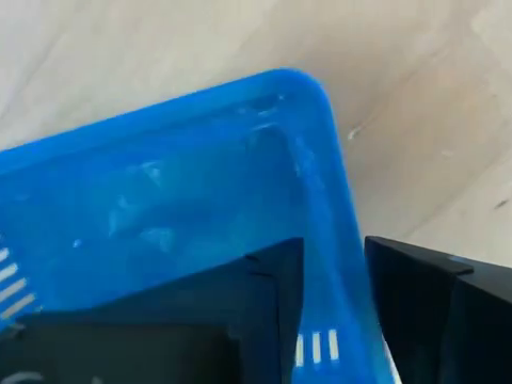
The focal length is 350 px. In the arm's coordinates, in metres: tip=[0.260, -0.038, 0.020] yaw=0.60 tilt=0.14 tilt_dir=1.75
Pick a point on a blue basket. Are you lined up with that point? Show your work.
Blue basket: at (110, 208)
Spot straight below the gripper: (322, 230)
Error right in the image ≈ -0.083 m
Error up in the image ≈ 0.008 m
Image right, in the arm's axes = (cos(yaw), sin(yaw)) = (cos(0.60), sin(0.60)) = (0.825, 0.565)
Image up, in the arm's axes = (-sin(yaw), cos(yaw)) = (-0.565, 0.825)
Move = error right × image right + error up × image up = -0.083 × (0.825, 0.565) + 0.008 × (-0.565, 0.825) = (-0.073, -0.040) m
Goal = tip + move = (0.260, -0.038) + (-0.073, -0.040) = (0.187, -0.078) m
Distance to move = √((-0.073)² + (-0.040)²) = 0.083 m
Lined up (within 0.02 m)? 0.083 ≥ 0.02, so no
